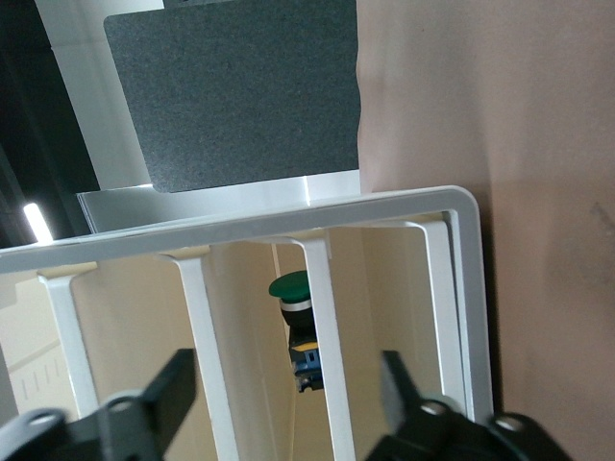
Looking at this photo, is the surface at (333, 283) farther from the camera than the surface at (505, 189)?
Yep.

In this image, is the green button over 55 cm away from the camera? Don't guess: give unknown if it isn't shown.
Nope.

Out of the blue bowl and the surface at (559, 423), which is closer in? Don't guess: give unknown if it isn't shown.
unknown

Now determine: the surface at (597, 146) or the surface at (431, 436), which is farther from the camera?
surface at (597, 146)

